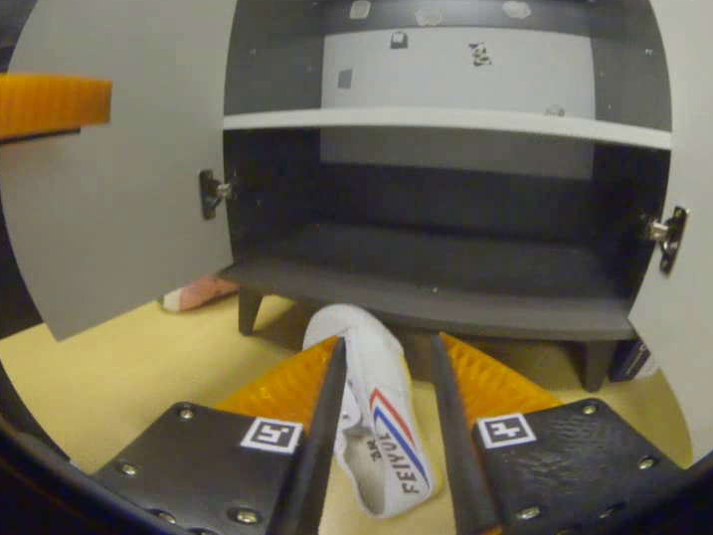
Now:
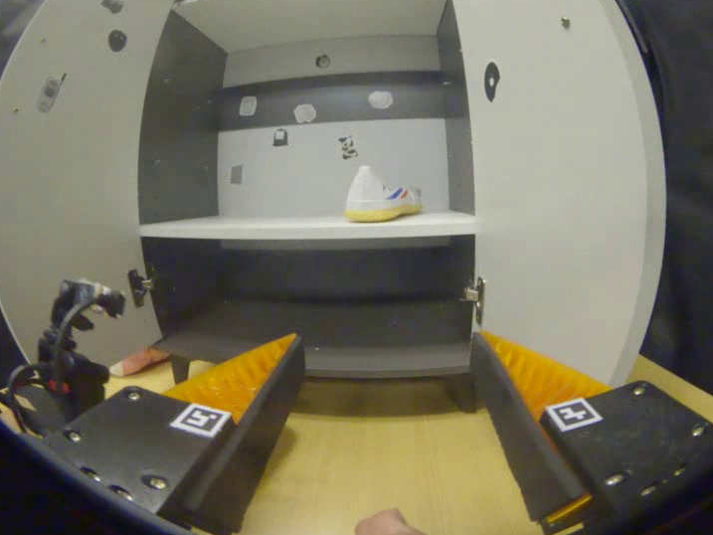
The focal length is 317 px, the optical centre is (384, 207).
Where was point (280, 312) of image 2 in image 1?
[387, 242]
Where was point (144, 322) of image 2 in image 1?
[213, 241]
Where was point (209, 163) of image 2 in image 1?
[313, 65]
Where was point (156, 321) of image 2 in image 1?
[228, 241]
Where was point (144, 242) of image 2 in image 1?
[227, 137]
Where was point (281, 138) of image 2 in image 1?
[400, 41]
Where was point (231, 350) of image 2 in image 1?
[322, 282]
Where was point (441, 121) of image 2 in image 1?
[585, 39]
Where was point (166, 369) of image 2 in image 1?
[232, 305]
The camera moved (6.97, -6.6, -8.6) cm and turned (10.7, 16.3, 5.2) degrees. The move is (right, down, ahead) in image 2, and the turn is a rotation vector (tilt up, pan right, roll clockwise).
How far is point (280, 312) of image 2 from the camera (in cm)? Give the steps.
In image 1: (387, 242)
Lens distortion: too large to triangulate
Depth by eye ≈ 50.2 cm
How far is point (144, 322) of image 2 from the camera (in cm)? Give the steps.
In image 1: (213, 241)
Lens distortion: too large to triangulate
Depth by eye ≈ 32.5 cm
